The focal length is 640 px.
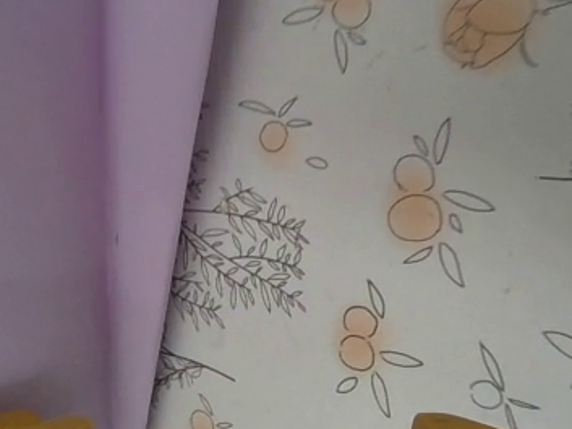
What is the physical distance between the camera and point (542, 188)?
133 mm

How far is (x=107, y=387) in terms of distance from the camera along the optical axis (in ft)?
0.66

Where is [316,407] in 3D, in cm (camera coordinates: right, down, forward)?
(0.8, 5.0, 16.6)

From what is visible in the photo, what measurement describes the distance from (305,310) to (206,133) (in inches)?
2.20

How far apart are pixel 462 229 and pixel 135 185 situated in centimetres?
9.1

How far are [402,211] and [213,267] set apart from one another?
5.9 cm

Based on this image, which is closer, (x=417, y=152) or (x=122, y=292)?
(x=417, y=152)

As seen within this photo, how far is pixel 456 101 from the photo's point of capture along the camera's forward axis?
14.0 cm

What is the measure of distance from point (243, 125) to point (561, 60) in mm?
78

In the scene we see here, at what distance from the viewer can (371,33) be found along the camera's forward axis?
0.15 m

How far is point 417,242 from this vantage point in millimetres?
148

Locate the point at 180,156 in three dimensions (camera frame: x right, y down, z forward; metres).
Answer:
(-0.029, -0.016, 0.174)

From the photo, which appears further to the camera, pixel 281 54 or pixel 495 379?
pixel 281 54

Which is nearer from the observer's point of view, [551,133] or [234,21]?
[551,133]

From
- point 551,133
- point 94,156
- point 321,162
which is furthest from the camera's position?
point 94,156

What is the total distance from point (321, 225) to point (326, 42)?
0.04 meters

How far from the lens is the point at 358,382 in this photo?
159 mm

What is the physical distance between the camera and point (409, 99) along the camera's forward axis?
0.15 metres

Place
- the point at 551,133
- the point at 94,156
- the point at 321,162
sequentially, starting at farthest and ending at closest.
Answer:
1. the point at 94,156
2. the point at 321,162
3. the point at 551,133

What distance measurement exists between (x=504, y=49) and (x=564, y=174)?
0.093ft

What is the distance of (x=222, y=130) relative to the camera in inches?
6.89

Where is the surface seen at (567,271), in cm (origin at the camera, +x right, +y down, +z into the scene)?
(5.7, 1.1, 13.1)

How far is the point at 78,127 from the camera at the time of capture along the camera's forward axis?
18.3 centimetres
